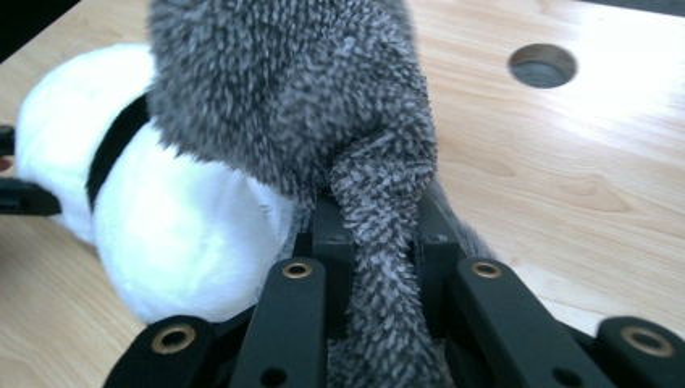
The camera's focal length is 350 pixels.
<question>What's the camera's distance to the grey cloth at pixel (293, 89)?
[A] 261 mm [B] 83 mm [C] 462 mm [D] 147 mm</question>
<answer>[B]</answer>
<question>Guess how far point (658, 23) is from the lens.
[A] 900 mm [B] 275 mm [C] 497 mm</question>
<answer>[B]</answer>
<question>Determine whether point (451, 341) is positioned at a distance of less than 60 mm from the camera.
[A] Yes [B] No</question>
<answer>[B]</answer>
<question>Tell me if point (76, 167) is beyond 150 mm from the camera.
[A] Yes [B] No</question>
<answer>[A]</answer>
<question>Point (500, 130) — depth?
[A] 254 mm [B] 530 mm</question>
<answer>[A]</answer>
